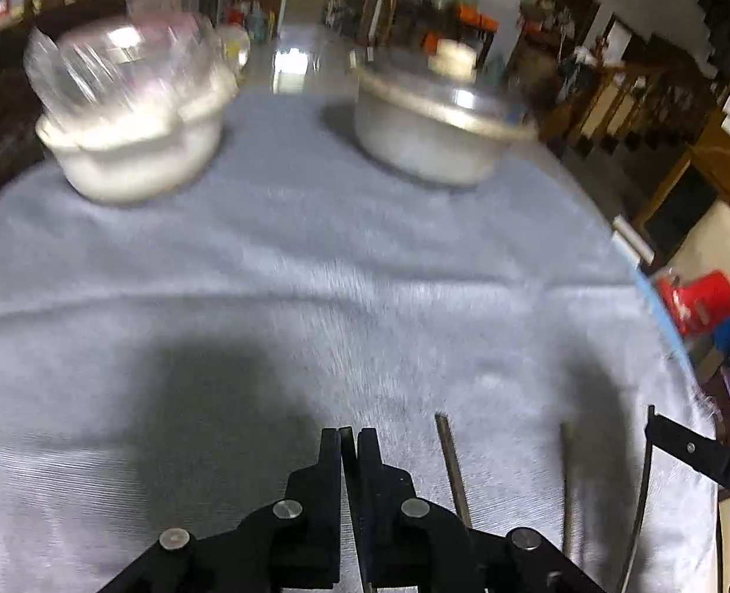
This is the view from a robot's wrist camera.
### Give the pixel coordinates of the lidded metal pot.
column 436, row 126

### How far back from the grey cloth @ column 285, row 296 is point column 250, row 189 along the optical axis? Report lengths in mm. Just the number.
65

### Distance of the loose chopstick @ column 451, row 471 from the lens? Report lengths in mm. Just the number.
183

